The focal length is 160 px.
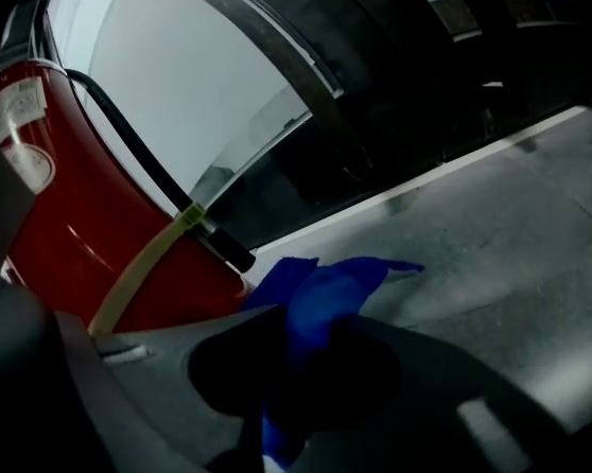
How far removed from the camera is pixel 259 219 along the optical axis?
0.352 metres

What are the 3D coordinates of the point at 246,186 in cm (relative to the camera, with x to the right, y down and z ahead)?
(-9.7, -9.8, 29.9)

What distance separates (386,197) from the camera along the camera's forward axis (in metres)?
0.227

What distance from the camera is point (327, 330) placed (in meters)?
0.088

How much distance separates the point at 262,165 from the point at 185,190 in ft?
0.856

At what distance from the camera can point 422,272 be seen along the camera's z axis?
12.1 centimetres

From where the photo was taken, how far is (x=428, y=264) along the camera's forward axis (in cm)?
12.2

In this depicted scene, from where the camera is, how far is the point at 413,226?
16.1 cm

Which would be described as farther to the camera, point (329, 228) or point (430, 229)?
point (329, 228)

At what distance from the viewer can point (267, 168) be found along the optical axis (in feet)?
0.860

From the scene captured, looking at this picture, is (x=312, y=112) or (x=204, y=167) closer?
(x=312, y=112)

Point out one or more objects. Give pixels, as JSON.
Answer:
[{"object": "black hose", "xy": [139, 149]}, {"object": "tall red metal fire extinguisher", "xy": [76, 243]}, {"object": "crumpled blue cloth", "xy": [324, 298]}, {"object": "floor", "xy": [510, 232]}]

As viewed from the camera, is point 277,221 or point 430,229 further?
point 277,221

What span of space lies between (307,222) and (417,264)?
225 mm

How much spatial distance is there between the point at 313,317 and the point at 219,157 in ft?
1.092

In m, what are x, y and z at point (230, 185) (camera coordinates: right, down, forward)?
(-0.134, -0.104, 0.306)

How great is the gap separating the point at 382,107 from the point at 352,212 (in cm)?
16.8

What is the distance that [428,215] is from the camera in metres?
0.155
